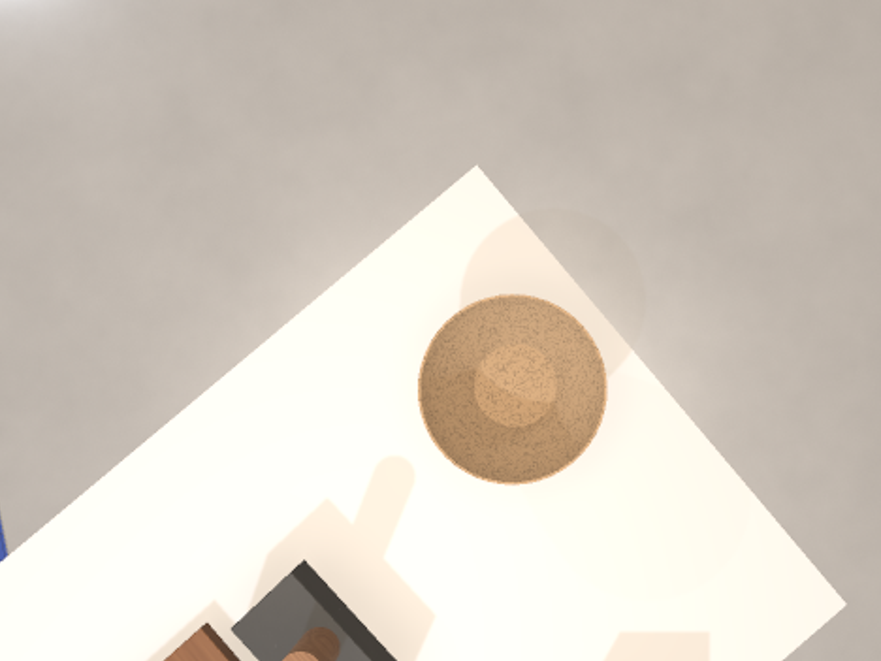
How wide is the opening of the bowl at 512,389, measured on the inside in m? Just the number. 0.104
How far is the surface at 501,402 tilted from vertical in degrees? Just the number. 90
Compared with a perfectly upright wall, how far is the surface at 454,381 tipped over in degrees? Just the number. 39
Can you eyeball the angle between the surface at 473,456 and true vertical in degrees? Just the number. 31
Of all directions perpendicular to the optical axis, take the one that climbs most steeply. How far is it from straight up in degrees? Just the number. 84
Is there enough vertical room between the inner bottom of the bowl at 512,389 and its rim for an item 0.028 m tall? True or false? true
